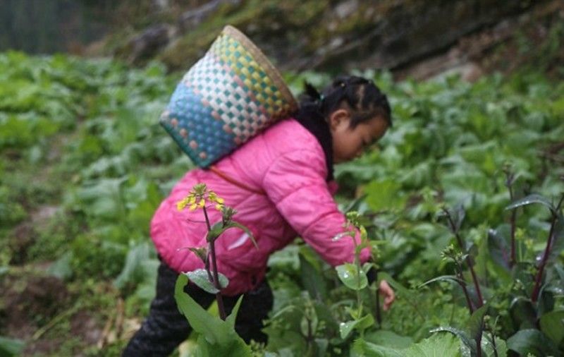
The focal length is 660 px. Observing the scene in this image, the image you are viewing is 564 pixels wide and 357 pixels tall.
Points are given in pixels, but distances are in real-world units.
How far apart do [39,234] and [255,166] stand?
2.41m

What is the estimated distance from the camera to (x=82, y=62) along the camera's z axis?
11.9 m

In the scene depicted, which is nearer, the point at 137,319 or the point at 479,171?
the point at 137,319

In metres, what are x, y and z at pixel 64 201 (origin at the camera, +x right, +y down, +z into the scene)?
(-1.59, 0.17, 4.83)

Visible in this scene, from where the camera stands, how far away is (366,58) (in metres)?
8.48

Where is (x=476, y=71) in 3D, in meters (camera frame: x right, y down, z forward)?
(2.33, -1.28, 7.94)

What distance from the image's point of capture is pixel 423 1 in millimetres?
8102

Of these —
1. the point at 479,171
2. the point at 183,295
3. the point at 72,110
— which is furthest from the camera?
the point at 72,110

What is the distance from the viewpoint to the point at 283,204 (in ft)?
7.73

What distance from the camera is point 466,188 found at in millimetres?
3928

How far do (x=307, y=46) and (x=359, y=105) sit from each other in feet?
21.4

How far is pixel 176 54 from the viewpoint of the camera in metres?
10.6

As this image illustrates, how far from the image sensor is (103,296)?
367 centimetres

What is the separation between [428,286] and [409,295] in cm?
34

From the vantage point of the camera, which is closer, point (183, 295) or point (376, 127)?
point (183, 295)

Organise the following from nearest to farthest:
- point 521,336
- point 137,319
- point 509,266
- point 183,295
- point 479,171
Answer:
point 183,295
point 521,336
point 509,266
point 137,319
point 479,171

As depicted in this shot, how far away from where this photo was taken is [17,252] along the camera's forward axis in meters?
4.18

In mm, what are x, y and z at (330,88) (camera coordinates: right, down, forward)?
(201, -374, 2750)

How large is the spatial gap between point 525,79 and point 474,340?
6159 millimetres

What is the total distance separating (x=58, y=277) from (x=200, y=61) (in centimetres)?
182

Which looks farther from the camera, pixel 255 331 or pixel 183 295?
pixel 255 331

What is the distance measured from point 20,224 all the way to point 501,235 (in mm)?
3360

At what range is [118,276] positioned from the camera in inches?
152
